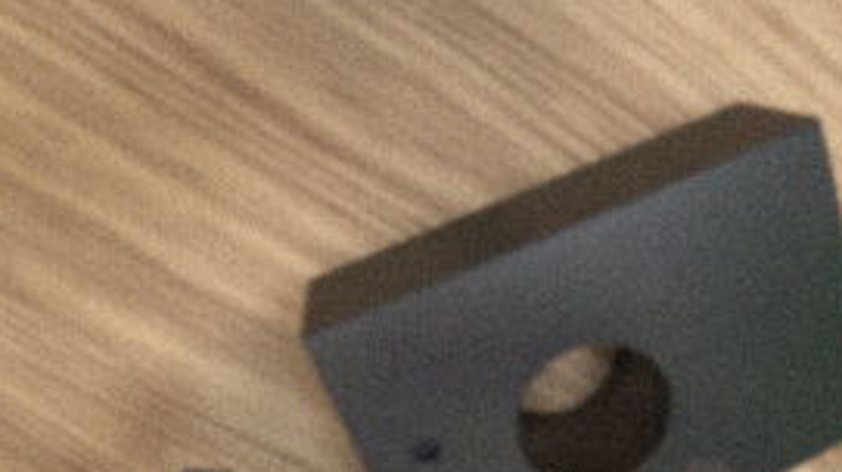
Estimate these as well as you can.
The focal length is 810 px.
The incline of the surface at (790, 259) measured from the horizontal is 0°.
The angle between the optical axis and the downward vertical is 15°.
